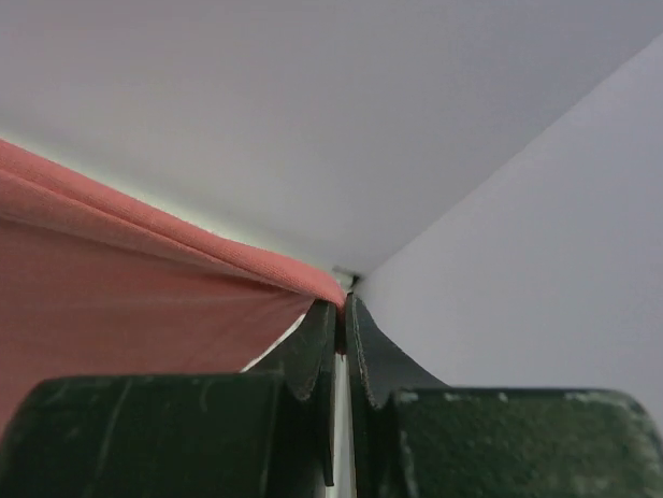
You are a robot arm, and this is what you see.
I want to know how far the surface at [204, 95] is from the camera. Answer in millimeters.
About 524 mm.
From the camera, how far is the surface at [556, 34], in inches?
About 17.3 in.
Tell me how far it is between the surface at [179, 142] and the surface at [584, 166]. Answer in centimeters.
About 50.4 cm.
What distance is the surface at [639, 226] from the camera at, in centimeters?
About 37.8 cm.
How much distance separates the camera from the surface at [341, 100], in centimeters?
About 51.9 cm.
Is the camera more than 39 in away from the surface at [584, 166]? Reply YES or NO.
NO.
